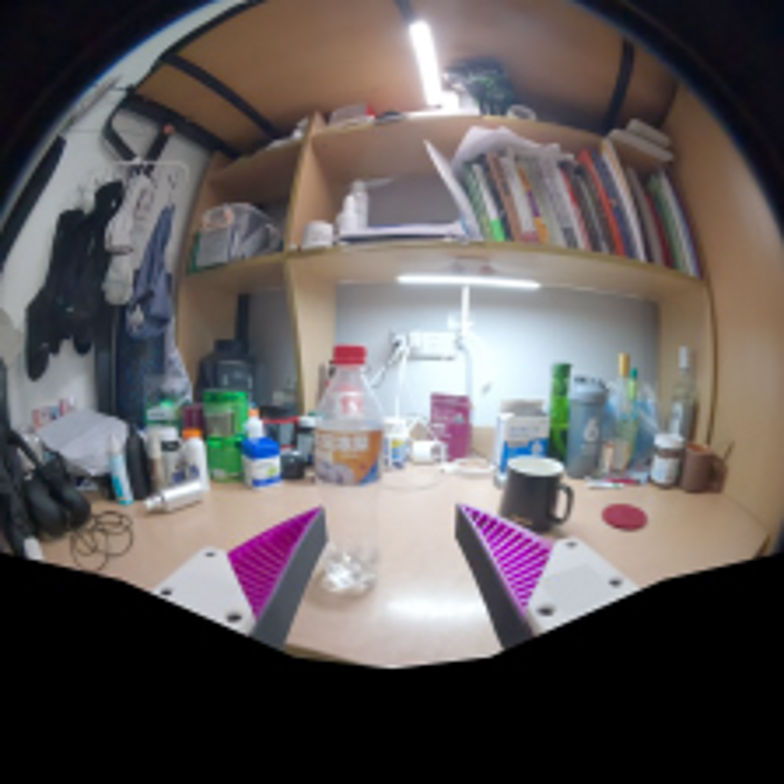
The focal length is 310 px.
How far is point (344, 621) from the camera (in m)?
0.220
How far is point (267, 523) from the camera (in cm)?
39.2
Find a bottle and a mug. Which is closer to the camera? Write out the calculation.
Bottle: pixel (344, 428), depth ≈ 24.9 cm
Mug: pixel (533, 495), depth ≈ 38.2 cm
Compare the depths: 24.9 < 38.2
Closer to the camera: bottle
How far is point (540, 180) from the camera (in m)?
0.503
